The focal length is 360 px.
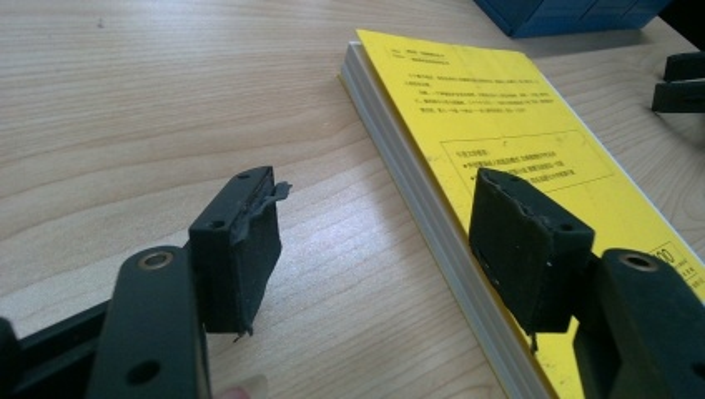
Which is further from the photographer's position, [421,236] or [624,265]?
[421,236]

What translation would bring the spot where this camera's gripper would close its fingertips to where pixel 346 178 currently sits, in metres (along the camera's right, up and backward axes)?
(-0.007, 0.005, -0.054)

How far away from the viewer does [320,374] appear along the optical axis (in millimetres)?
116

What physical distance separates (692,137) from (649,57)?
4.72 inches

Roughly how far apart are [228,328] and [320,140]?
107 mm

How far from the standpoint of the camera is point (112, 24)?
16.6 centimetres

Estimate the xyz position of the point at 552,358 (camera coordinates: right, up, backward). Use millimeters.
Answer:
(66, -52, -118)

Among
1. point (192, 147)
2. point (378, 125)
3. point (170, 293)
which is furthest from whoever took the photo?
point (378, 125)

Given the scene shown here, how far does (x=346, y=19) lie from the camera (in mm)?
228

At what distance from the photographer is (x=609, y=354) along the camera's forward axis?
2.59 inches

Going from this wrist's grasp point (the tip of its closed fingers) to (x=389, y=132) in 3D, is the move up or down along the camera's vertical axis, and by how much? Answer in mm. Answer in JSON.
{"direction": "up", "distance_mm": 26}

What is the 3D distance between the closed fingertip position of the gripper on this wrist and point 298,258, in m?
0.045

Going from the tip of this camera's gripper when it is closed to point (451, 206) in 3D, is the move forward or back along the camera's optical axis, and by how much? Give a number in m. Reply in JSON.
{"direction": "forward", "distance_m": 0.033}

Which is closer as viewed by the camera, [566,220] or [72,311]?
[566,220]

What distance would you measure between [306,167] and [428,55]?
0.096 metres

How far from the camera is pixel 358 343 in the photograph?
0.412 feet

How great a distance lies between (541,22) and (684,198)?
16.8 cm

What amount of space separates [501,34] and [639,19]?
0.222 metres

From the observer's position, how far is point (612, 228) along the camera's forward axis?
6.91 inches

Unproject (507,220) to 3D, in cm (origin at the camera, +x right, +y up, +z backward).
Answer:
(3.7, -0.5, -8.6)

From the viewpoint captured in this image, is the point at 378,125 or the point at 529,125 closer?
the point at 378,125

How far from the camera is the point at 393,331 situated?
0.132 metres

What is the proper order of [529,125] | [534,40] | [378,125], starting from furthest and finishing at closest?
[534,40], [529,125], [378,125]

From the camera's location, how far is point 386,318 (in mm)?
133

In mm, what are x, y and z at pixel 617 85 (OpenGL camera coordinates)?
(230, 99, -310)

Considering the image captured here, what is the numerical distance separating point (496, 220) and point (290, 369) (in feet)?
0.256

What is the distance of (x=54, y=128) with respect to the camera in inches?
5.17
